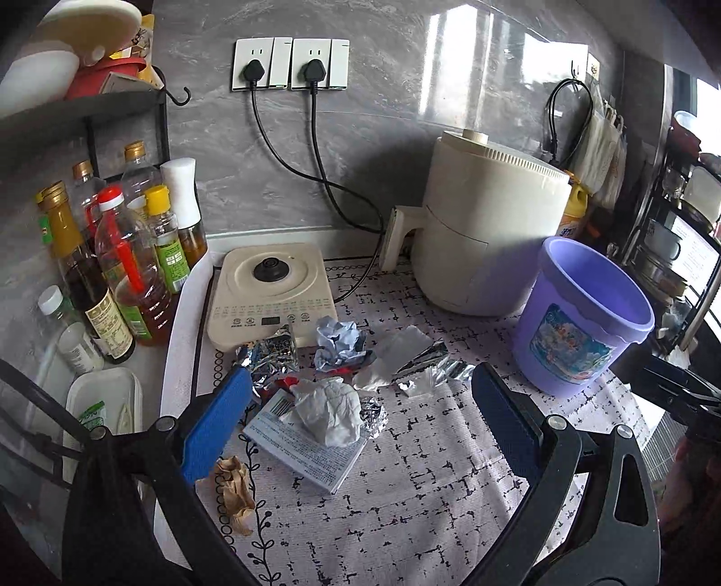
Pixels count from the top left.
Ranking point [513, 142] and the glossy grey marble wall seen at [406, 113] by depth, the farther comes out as point [513, 142].
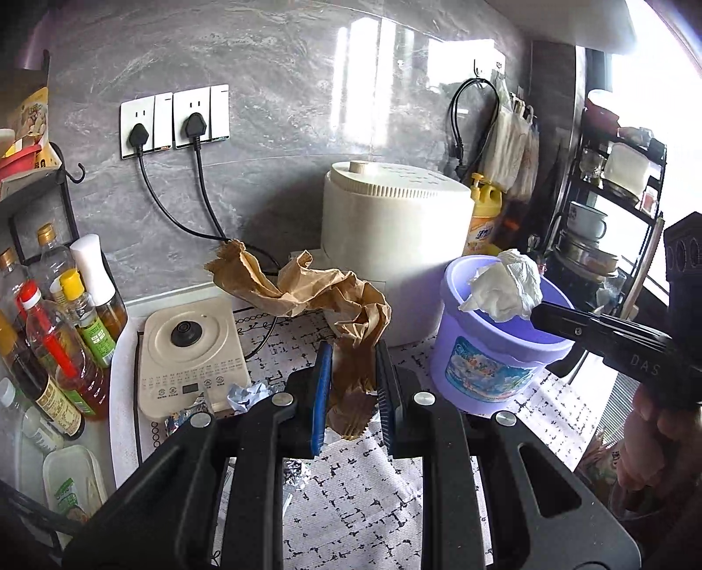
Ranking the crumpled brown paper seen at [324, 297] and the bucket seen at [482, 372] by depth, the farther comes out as the bucket.
